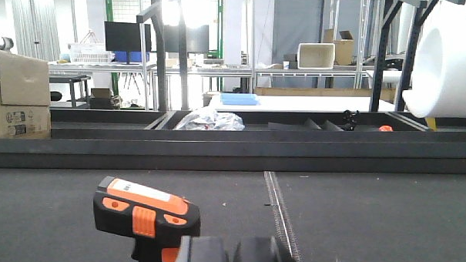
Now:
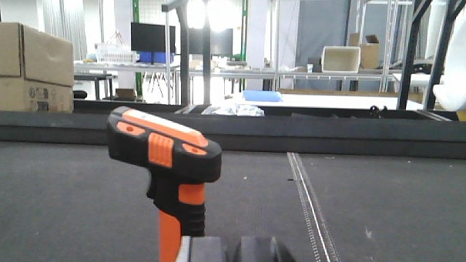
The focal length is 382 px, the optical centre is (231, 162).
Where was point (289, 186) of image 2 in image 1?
[266, 212]
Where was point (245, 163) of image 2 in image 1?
[224, 186]
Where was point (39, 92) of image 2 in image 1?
[16, 116]
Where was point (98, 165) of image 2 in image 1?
[80, 194]
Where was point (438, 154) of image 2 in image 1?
[405, 169]
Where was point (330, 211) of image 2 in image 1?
[304, 240]
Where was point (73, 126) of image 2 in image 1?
[53, 152]
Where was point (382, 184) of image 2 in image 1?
[352, 206]
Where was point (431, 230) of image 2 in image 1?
[395, 257]
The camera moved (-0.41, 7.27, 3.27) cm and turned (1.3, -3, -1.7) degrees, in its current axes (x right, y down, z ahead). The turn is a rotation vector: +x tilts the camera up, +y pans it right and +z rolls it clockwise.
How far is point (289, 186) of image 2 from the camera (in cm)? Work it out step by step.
Match in image 1: (266, 212)
Lens distortion: small
With the camera's turn undone = (266, 212) rotated by (-1.3, 3, 1.7) degrees = (285, 223)
Disparity in y = 223 - 186 = 37 px
Pixels from centre = 223 - 162 = 61 px
Depth = (focal length * move down - pixels from centre * move ahead) / disparity = (382 * 7.27 - 61 * 3.27) / 37 = (2777.14 - 199.47) / 37 = 2577.67 / 37 = 69.7 cm
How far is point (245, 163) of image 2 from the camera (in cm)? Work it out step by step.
Match in image 1: (224, 186)
Lens distortion: small
With the camera's turn undone = (224, 186) rotated by (-1.3, 3, 1.7) degrees = (243, 195)
Disparity in y = 195 - 163 = 32 px
Pixels from centre = 195 - 162 = 33 px
Depth = (focal length * move down - pixels from centre * move ahead) / disparity = (382 * 7.27 - 33 * 3.27) / 32 = (2777.14 - 107.91) / 32 = 2669.23 / 32 = 83.4 cm
